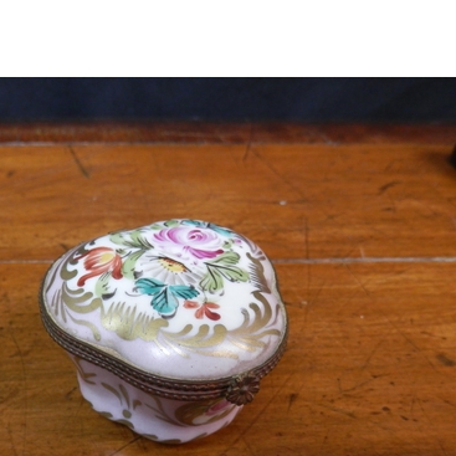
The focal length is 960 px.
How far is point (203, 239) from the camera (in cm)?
24.7
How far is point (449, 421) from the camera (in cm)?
25.4
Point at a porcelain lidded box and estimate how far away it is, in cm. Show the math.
Position in the image: (167, 326)
Endpoints: (40, 296), (283, 348)
Apparent size = √((283 - 40)² + (348 - 296)²) = 249 px
Actual size ≈ 6.0 cm
Depth = focal length · actual size / apparent size = 960 · 6.0 / 249 = 23.1 cm
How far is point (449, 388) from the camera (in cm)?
26.3
